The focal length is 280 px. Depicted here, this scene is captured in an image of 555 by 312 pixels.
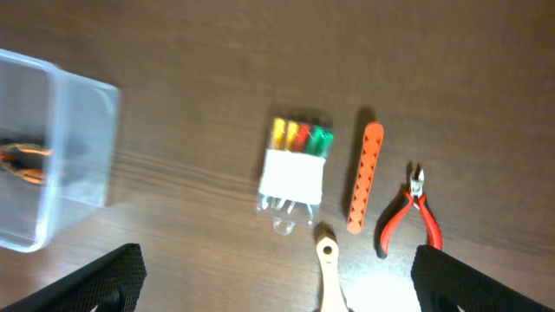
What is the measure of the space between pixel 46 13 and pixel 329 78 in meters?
0.356

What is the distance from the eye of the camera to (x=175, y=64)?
0.333 metres

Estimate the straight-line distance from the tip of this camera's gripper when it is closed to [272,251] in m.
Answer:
0.265

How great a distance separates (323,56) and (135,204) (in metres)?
0.294

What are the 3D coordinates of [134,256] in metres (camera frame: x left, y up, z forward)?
(0.045, -0.033, 0.090)

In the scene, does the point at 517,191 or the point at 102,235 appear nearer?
the point at 517,191

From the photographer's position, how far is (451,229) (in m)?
0.318

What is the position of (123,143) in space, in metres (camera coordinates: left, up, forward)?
(0.191, 0.015, 0.353)

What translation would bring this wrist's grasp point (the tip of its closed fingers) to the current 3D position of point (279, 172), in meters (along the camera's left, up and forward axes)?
(-0.005, 0.017, 0.206)

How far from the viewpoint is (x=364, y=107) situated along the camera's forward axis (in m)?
0.314

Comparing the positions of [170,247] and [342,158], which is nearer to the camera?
[342,158]

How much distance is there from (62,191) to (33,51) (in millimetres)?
208

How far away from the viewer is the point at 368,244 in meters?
0.331

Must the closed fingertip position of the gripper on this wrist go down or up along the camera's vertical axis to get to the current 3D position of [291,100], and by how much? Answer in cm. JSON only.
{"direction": "up", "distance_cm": 9.7}

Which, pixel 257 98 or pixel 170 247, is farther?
pixel 170 247

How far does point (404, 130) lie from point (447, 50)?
9.4 cm

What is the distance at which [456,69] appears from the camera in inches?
11.75

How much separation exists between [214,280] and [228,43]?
293mm

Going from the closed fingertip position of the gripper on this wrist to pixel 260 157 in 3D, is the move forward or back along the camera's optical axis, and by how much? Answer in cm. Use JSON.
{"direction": "forward", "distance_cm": 23.9}

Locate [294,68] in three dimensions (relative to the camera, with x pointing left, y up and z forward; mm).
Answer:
(-22, 98, 318)

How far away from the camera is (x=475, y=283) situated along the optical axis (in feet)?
0.218

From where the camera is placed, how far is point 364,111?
314 mm

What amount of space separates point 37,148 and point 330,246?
37.9cm

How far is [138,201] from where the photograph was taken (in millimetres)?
360

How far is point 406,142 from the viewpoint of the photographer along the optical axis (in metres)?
0.313

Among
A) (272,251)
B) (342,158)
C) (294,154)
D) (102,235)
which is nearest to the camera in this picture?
(294,154)

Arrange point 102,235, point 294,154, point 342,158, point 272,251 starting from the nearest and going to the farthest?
1. point 294,154
2. point 342,158
3. point 272,251
4. point 102,235
